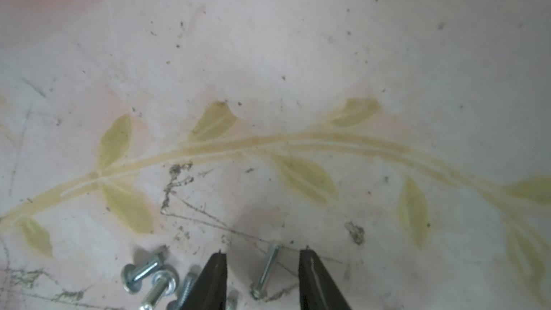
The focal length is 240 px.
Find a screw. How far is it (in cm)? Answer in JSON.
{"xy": [257, 292], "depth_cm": 10.4}
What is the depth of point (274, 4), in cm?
9.6
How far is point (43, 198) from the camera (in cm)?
11.3
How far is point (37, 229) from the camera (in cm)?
11.5
